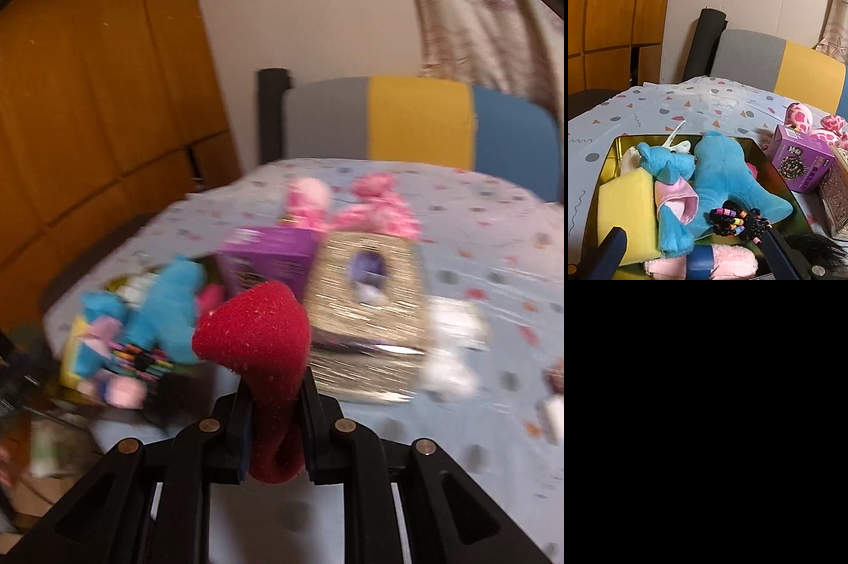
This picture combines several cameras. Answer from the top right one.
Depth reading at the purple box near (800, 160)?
approx. 12.9 inches
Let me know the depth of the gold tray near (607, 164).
approx. 11.1 inches
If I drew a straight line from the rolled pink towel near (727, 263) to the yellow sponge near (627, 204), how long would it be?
approx. 5.0 inches
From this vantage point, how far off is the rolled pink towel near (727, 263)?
approx. 7.0 inches
